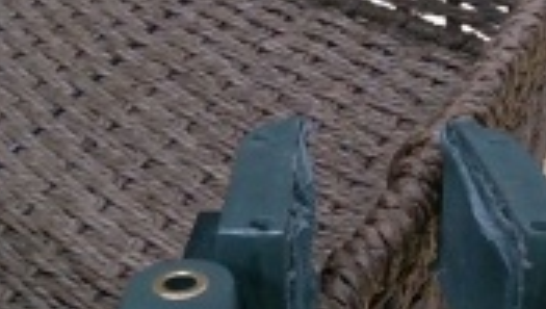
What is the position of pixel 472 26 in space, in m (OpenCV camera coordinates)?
(0.079, -0.051, 0.262)

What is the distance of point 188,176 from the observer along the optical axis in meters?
0.252

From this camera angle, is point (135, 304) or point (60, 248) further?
point (60, 248)

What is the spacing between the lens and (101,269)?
23.1cm

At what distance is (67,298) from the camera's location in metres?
0.226

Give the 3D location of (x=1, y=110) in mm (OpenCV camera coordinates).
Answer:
(-112, -18, 287)

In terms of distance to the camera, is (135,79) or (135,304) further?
(135,79)

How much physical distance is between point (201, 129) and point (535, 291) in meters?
0.205

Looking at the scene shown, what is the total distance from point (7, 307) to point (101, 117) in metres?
0.084

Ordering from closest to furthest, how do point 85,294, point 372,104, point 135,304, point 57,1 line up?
point 135,304 → point 85,294 → point 372,104 → point 57,1

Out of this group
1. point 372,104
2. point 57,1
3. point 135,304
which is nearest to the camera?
point 135,304

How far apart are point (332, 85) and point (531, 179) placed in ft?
0.635

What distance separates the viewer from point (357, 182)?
24.0 centimetres

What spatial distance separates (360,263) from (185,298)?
3.1 centimetres

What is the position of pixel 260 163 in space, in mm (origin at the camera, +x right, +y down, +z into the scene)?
(-2, 1, 92)

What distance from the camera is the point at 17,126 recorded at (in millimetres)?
281

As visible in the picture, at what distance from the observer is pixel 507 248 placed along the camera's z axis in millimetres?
75

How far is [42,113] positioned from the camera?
284 mm

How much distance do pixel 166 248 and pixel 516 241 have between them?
0.172m

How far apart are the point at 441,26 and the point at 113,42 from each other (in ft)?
0.473

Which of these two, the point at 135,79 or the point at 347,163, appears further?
the point at 135,79

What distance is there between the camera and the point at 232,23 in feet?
1.002

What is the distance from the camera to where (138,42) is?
305 mm
